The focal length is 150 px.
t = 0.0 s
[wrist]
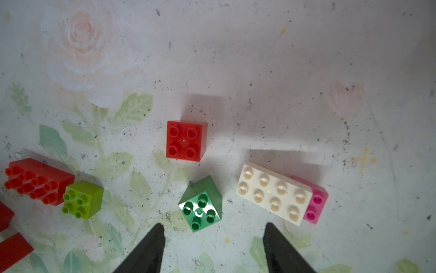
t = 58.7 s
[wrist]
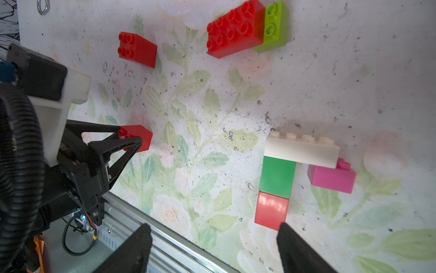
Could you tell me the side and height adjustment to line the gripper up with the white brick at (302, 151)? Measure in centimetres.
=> 8.4 centimeters to the right, 1.5 centimeters up
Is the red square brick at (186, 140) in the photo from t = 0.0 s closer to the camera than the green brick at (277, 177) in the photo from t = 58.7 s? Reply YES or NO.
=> YES
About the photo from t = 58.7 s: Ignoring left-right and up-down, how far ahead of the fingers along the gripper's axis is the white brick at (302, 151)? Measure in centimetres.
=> 6.6 centimeters
